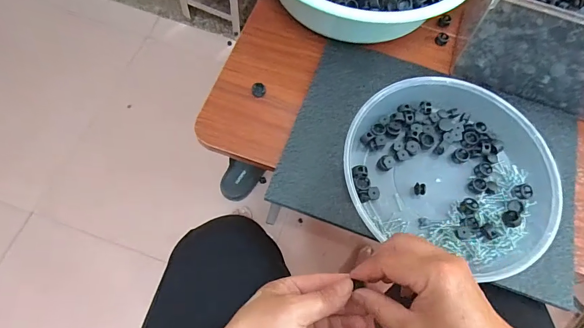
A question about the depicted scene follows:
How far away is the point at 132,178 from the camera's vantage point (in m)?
1.176

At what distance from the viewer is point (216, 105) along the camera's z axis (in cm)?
47.5

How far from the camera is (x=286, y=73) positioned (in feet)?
1.657

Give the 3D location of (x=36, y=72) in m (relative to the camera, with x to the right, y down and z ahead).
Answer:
(-0.771, -0.278, 1.121)

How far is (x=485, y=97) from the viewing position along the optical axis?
444 millimetres

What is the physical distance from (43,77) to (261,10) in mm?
911

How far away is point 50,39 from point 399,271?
54.82 inches

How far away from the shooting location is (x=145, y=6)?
1.492m

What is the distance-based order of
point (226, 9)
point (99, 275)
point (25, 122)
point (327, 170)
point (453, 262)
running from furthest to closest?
point (226, 9) > point (25, 122) > point (99, 275) > point (327, 170) > point (453, 262)

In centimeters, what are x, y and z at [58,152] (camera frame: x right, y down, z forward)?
(-65.6, -3.4, 104.4)

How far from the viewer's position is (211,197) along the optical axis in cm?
133.1

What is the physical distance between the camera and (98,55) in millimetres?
1283

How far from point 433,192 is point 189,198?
1004mm

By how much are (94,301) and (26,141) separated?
0.494m

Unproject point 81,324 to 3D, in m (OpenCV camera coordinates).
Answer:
(-0.470, 0.360, 0.828)

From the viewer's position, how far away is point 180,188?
128.8 cm

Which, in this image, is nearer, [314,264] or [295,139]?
[295,139]

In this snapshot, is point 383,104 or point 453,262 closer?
point 453,262

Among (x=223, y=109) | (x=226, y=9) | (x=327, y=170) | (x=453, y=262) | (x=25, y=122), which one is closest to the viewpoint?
(x=453, y=262)

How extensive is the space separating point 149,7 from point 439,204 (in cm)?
145.8

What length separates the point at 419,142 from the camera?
0.439 metres

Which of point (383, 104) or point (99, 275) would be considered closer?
point (383, 104)

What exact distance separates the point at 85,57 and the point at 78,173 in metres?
0.446
